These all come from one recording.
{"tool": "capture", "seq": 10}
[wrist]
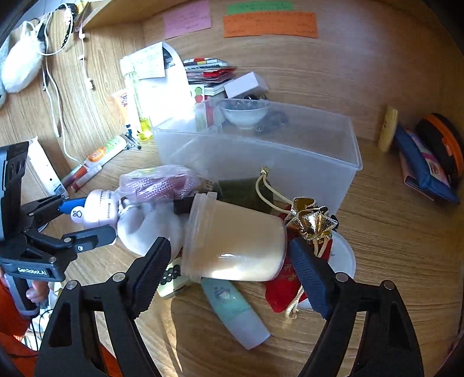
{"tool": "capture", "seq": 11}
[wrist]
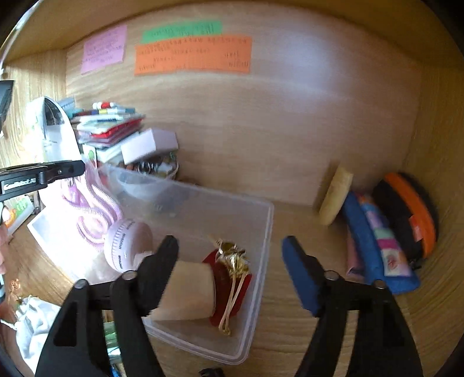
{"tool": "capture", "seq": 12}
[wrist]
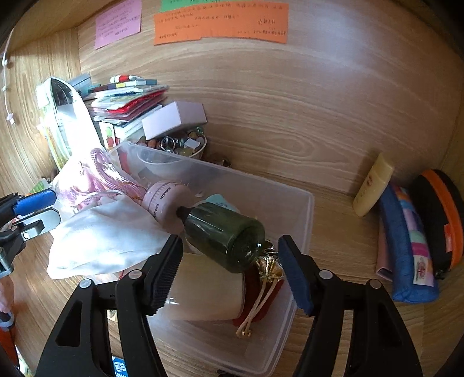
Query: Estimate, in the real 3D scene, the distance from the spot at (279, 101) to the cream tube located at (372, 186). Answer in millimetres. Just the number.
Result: 182
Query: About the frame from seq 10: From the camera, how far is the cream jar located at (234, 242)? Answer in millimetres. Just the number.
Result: 108
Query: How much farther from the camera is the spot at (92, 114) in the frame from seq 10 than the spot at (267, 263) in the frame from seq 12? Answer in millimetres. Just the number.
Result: 198
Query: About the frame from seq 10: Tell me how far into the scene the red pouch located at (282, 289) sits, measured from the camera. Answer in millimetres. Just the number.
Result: 112
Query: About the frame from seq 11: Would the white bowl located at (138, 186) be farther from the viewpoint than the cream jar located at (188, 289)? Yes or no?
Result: yes
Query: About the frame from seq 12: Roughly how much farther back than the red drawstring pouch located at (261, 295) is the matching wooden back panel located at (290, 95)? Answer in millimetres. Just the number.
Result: 105
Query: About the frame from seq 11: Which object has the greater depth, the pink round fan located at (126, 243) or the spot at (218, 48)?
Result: spot at (218, 48)
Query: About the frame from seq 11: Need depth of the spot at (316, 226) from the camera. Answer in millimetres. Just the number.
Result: 282
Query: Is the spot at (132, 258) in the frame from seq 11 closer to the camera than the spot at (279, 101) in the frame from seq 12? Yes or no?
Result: yes
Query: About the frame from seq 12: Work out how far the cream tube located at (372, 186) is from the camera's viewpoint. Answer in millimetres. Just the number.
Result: 205
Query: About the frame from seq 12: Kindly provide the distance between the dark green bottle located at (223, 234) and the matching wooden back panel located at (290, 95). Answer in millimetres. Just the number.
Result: 208
